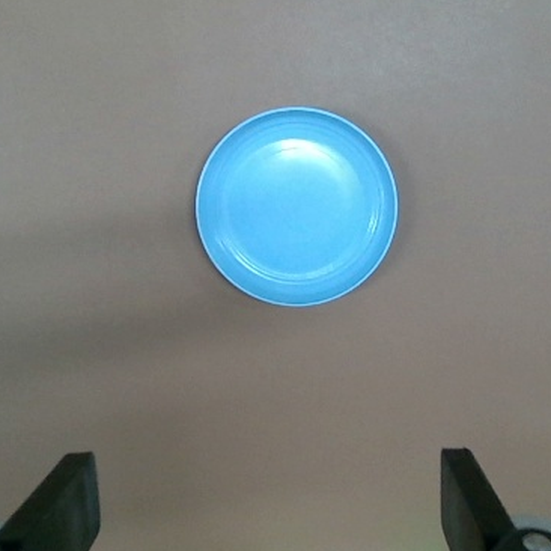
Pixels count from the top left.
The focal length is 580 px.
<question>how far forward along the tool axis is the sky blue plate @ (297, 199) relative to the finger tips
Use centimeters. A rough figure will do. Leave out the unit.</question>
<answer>44</answer>
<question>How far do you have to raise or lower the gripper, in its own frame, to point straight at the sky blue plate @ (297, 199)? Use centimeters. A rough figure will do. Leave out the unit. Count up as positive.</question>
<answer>6</answer>
